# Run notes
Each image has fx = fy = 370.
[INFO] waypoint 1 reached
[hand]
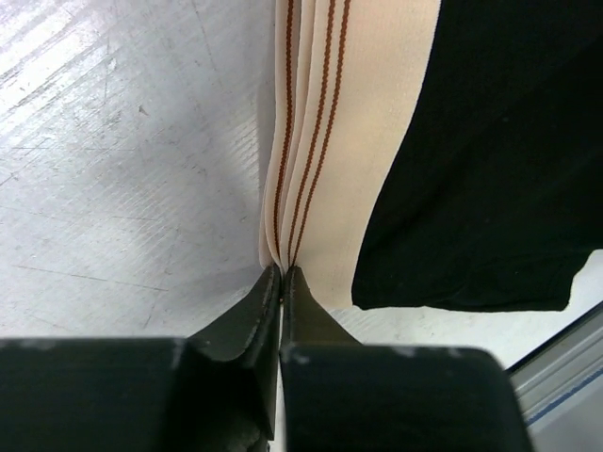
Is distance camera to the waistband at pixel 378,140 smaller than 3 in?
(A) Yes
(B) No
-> B
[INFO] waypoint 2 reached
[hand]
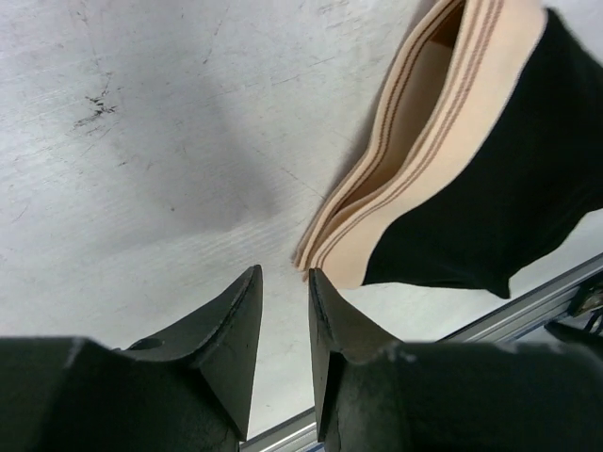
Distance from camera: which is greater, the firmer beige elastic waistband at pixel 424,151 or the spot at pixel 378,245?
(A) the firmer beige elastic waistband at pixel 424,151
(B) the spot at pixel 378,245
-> B
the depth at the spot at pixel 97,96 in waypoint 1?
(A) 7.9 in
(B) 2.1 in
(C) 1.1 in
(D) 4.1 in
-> D
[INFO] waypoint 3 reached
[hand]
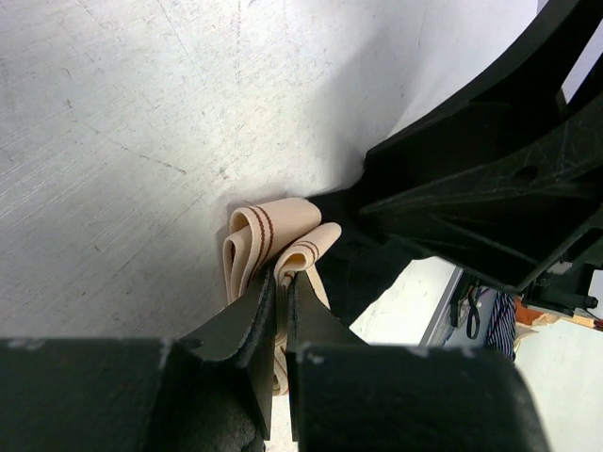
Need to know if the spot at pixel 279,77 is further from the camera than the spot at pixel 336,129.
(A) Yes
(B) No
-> B
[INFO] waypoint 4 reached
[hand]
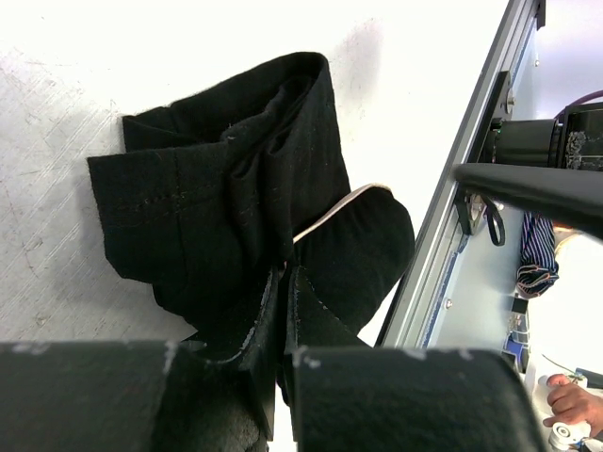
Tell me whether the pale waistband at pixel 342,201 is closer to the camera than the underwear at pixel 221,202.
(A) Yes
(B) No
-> B
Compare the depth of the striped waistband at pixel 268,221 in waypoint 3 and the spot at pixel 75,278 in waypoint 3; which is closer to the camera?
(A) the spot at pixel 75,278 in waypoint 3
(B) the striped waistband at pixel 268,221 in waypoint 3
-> A
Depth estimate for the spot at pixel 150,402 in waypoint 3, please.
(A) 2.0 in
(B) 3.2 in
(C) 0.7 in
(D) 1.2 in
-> D
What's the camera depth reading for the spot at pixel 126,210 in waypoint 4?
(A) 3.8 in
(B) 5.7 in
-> A
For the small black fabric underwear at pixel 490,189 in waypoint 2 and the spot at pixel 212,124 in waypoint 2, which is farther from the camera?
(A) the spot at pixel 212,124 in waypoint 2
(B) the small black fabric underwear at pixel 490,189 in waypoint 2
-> B
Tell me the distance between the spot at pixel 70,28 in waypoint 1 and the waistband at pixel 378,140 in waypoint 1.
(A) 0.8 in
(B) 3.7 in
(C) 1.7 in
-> B
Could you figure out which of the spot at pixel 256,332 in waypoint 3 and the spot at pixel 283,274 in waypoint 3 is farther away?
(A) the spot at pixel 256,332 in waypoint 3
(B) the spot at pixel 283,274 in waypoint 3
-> B
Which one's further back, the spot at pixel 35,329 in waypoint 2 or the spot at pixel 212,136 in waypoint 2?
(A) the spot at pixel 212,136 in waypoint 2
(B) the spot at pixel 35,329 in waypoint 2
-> B
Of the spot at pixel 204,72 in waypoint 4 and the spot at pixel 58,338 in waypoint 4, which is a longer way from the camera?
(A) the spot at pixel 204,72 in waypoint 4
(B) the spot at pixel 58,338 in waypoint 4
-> A
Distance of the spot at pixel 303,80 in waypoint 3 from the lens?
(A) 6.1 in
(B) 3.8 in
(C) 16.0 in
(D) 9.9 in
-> A
